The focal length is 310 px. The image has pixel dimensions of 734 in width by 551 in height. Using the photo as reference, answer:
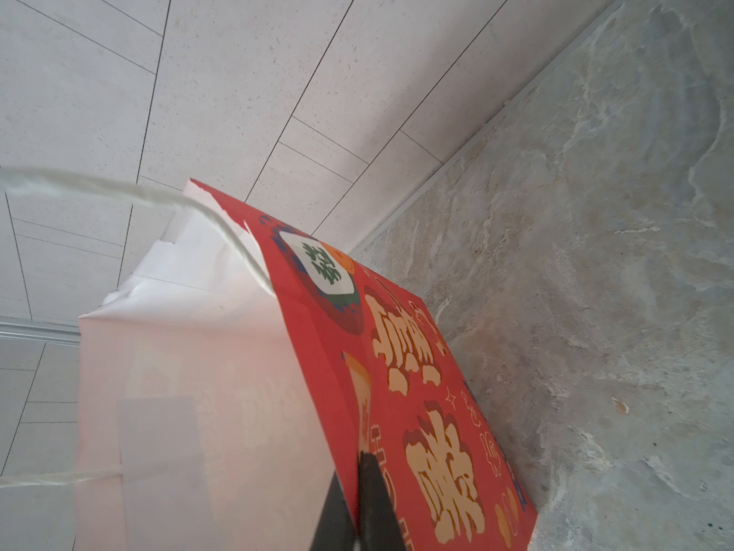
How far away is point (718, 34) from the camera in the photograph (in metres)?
0.250

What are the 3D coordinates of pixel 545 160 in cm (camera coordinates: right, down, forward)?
(18.2, -10.9, 32.8)

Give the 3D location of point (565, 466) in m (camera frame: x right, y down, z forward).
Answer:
(0.163, 0.147, 0.248)

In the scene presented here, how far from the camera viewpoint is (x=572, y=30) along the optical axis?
348 millimetres

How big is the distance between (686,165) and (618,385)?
0.531 ft

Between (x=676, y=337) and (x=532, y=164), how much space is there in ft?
0.638

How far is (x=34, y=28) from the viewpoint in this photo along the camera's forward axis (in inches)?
11.00

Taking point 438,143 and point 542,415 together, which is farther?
point 438,143

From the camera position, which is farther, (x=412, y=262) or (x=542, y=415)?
(x=412, y=262)

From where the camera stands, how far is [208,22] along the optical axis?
298 mm

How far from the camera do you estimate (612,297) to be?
0.255 meters

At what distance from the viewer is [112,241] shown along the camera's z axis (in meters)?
0.499

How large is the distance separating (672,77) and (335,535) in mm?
377

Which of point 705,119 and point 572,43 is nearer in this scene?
point 705,119

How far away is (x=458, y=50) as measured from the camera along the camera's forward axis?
352 millimetres

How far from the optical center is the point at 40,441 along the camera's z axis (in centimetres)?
58.0

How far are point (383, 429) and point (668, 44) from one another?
0.368m
